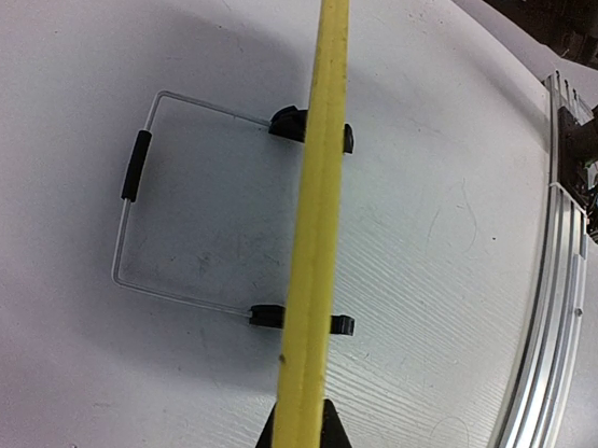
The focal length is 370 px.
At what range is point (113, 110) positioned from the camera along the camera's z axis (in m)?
0.262

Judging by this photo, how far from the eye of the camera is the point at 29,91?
0.787 feet

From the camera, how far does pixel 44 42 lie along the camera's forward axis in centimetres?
25.8

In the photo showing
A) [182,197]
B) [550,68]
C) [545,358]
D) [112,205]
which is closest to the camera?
[112,205]

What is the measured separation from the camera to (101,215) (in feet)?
0.768

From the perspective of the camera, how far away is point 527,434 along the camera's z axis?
284mm

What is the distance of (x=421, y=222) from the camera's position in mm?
330

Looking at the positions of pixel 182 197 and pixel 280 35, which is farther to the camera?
pixel 280 35

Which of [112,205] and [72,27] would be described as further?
[72,27]

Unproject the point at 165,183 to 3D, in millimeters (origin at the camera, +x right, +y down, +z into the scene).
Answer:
(-99, -30, 258)

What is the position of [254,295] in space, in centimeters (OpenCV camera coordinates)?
(-3.1, 5.1, 25.5)

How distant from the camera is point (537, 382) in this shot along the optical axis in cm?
30.9

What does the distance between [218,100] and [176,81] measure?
0.042m

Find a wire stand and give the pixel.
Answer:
[137, 166]

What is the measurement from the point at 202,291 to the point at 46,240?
0.387 ft

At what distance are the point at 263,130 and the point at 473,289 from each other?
248 millimetres

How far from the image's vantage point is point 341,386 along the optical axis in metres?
0.253

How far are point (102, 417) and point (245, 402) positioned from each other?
9.7 cm
